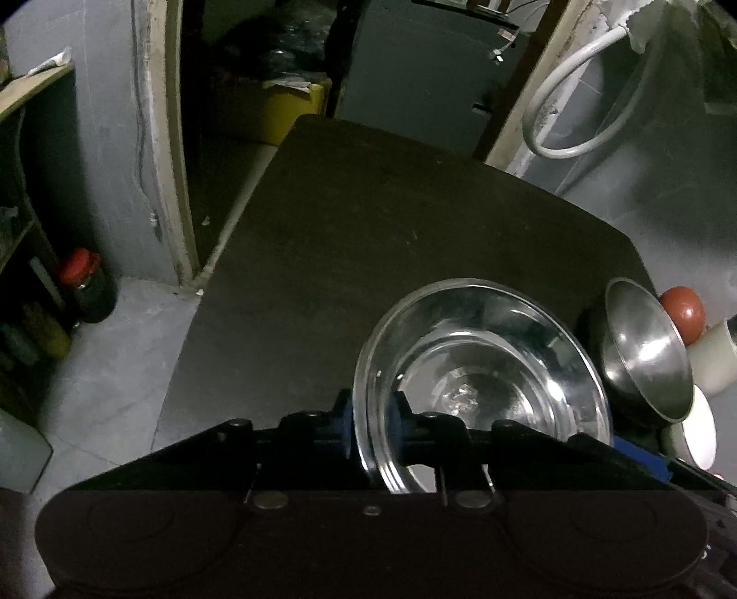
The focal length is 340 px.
Straight-line distance, the surface at (x=632, y=310) to the surface at (x=482, y=112): 82.8 centimeters.
Straight-line distance, the surface at (x=632, y=197) to the surface at (x=650, y=150): 8.9 centimeters.
Straight-line distance, the surface at (x=419, y=517) to the surface at (x=494, y=384): 14.1 centimeters.
Between the surface at (x=419, y=517) and the surface at (x=482, y=112), the one closer to the camera is the surface at (x=419, y=517).
